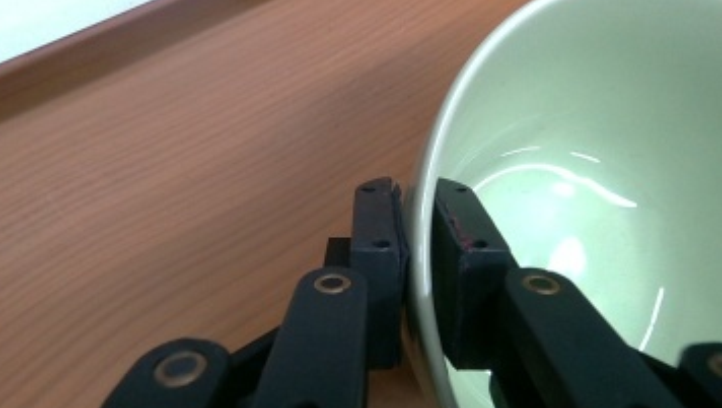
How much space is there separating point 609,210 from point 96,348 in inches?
5.72

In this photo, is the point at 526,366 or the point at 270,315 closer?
the point at 526,366

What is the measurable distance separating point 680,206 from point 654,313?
0.03 meters

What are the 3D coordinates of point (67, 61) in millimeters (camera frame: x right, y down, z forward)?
(-76, -37, 114)

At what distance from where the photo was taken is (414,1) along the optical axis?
0.488ft

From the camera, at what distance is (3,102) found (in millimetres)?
111

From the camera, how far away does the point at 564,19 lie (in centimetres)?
8.5

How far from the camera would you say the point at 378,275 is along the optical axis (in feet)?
0.25

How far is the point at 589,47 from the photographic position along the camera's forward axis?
0.09 meters

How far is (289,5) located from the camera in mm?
138

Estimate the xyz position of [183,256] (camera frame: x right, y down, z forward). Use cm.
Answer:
(-4.8, 1.4, 11.9)

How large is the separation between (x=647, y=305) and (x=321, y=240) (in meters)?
0.10

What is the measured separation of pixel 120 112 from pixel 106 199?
0.080 feet

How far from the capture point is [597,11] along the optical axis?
0.09 metres

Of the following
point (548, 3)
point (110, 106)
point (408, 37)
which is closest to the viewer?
point (548, 3)

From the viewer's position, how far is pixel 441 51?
5.83 inches

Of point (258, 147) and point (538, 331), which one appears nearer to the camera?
point (538, 331)

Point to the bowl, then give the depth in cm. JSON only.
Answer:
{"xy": [629, 155], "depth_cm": 12.0}
